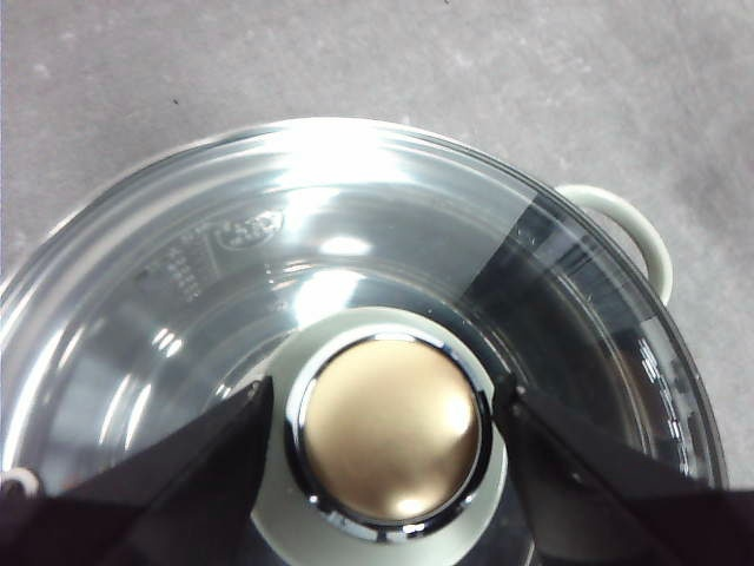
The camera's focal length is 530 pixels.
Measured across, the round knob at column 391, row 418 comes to 0.038 meters.
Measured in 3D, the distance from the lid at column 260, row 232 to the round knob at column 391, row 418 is 0.121 meters.
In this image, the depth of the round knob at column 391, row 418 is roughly 0.116 meters.
